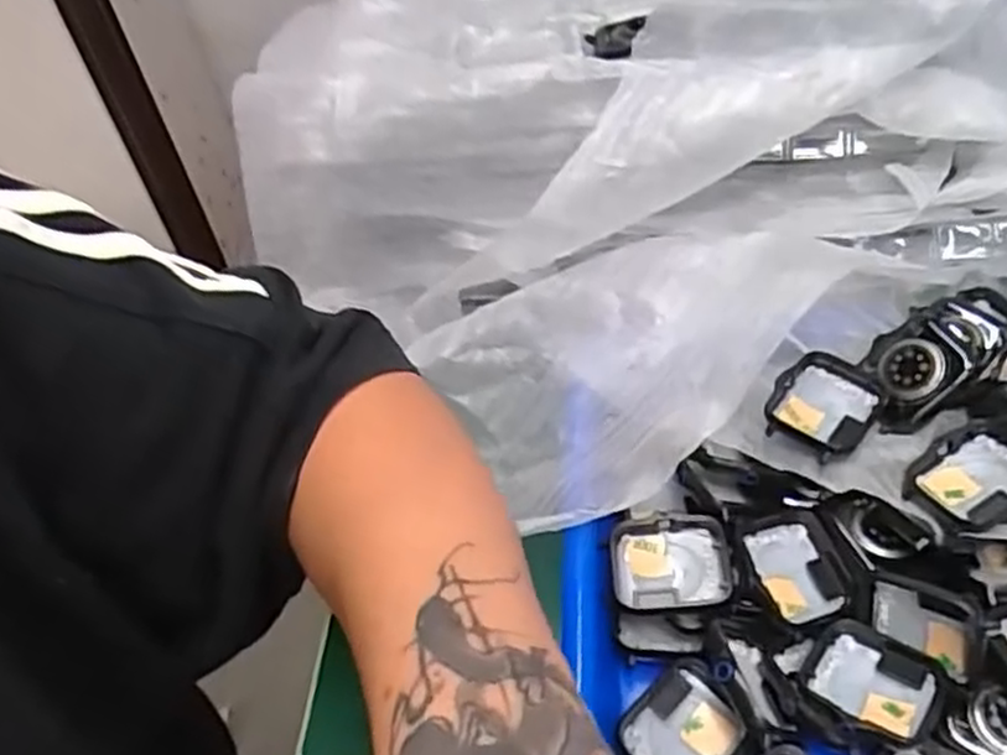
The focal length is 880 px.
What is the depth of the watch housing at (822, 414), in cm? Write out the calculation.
Endpoints: (776, 378), (869, 428)
True size ≈ 4.1 cm
Size in pixels = sqrt((869 - 776)^2 + (428 - 378)^2) = 106 px
Distance = focal length * true size / size in pixels = 880 * 4.1 / 106 = 34.0 cm
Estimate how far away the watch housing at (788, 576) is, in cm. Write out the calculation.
Endpoints: (777, 516), (819, 621)
True size ≈ 4.2 cm
Size in pixels = sqrt((819 - 777)^2 + (621 - 516)^2) = 113 px
Distance = focal length * true size / size in pixels = 880 * 4.2 / 113 = 32.7 cm
